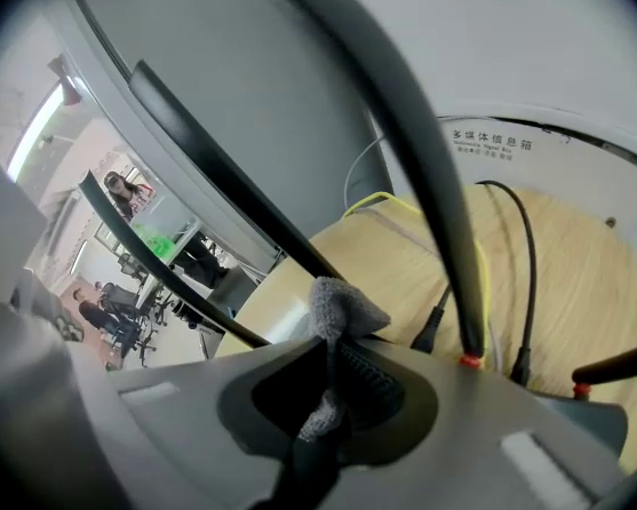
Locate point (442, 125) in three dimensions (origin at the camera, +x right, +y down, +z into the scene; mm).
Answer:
(171, -184, 172)

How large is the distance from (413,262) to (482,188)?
153 millimetres

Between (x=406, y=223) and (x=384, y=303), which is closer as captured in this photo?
(x=384, y=303)

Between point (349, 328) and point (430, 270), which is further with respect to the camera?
point (430, 270)

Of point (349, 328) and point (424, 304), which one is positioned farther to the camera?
point (424, 304)

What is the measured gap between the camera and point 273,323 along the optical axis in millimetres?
211

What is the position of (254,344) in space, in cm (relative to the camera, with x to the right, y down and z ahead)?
(-5.3, 7.3, 12.8)

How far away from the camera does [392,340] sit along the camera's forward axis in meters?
0.132

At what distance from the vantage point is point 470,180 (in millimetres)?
191

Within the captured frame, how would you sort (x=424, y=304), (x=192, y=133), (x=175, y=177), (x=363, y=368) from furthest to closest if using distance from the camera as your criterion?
(x=175, y=177)
(x=424, y=304)
(x=363, y=368)
(x=192, y=133)

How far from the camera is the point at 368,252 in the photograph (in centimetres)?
20.3

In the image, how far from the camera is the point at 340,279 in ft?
0.374

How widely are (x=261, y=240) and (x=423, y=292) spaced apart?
0.276m

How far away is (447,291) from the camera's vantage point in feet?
0.394

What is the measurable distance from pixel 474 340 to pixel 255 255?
0.314 metres

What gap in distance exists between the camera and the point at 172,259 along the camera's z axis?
2.301 ft

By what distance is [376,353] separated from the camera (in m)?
0.079

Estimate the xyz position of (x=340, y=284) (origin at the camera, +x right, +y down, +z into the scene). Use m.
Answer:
(0.014, 0.019, 0.110)

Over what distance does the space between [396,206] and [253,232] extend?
0.241 metres

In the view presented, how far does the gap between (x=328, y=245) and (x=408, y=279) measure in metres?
0.123

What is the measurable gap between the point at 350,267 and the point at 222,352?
0.226m

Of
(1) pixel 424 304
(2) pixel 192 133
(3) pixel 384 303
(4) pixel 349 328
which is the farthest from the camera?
(3) pixel 384 303

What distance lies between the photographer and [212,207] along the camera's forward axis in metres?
0.234
